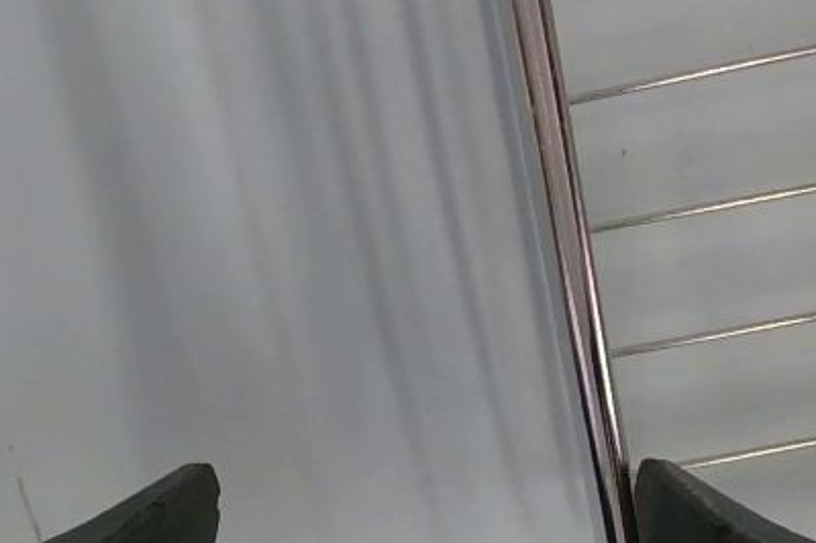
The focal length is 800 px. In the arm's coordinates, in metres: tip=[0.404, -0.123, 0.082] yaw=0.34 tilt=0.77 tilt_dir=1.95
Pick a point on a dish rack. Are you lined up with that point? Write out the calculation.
Dish rack: at (804, 109)
Spot straight below the gripper: (435, 424)
Offset right in the image ~ 0.094 m
Offset up in the image ~ 0.081 m
Image right, in the arm's axes = (cos(yaw), sin(yaw)) = (cos(0.34), sin(0.34)) = (0.943, 0.333)
Image up, in the arm's axes = (-sin(yaw), cos(yaw)) = (-0.333, 0.943)
Move = offset right * image right + offset up * image up = 0.094 * (0.943, 0.333) + 0.081 * (-0.333, 0.943) = (0.062, 0.108) m
Goal = tip + move = (0.404, -0.123) + (0.062, 0.108) = (0.466, -0.015) m
Distance to move = sqrt(0.062**2 + 0.108**2) = 0.125 m
Lined up (within 0.02 m)? 0.125 >= 0.02, so no
